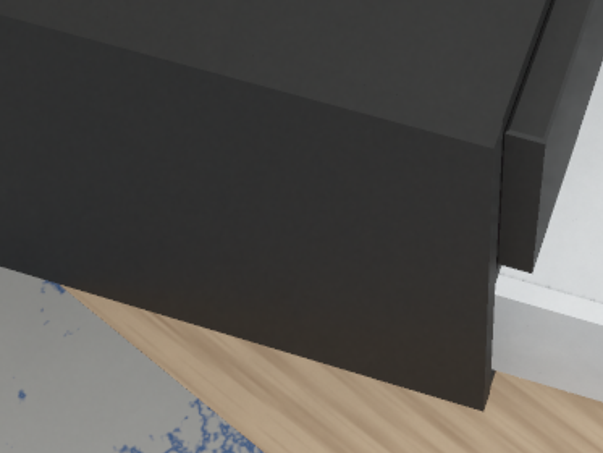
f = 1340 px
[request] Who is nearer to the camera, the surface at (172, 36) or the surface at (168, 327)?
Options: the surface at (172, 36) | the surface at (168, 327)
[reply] the surface at (172, 36)
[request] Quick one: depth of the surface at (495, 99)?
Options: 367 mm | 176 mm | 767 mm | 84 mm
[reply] 367 mm
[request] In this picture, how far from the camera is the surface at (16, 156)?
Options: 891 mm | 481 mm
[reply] 481 mm
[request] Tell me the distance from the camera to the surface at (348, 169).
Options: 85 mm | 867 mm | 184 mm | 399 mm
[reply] 399 mm
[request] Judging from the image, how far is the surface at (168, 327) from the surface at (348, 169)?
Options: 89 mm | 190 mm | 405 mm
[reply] 190 mm
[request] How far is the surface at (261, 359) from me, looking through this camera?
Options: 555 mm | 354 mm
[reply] 555 mm
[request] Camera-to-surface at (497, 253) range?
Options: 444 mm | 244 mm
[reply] 444 mm
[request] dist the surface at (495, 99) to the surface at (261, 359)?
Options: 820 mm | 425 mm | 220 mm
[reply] 220 mm
